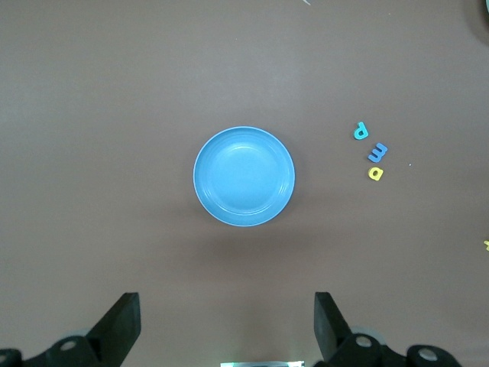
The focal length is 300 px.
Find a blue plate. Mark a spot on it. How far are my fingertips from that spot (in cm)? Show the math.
Where the fingertips would meet: at (228, 298), depth ≈ 16.4 cm
Blue plate: at (243, 168), depth ≈ 59.6 cm
Ahead = object depth - fingertip depth = 59.6 - 16.4 = 43.2 cm
Right of the fingertips ≈ 0.3 cm
Down from the fingertips ≈ -9.9 cm
Total distance = √(ahead² + right² + down²) = √(43.2² + 0.3² + (-9.9)²) = 44.3 cm
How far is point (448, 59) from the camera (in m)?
0.557
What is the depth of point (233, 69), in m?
0.567
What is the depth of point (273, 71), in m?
0.566
